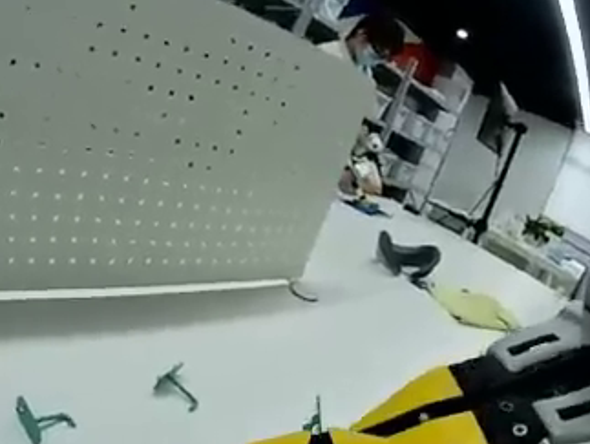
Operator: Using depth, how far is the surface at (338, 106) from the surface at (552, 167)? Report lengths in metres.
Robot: 5.668 m
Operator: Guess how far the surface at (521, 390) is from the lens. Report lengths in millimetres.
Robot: 124 mm
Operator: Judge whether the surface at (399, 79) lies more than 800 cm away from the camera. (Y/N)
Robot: N
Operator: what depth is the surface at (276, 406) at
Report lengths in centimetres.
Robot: 36.5 cm
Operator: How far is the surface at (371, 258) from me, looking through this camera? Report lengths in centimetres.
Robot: 98.6 cm
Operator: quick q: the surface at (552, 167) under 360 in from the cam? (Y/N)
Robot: Y
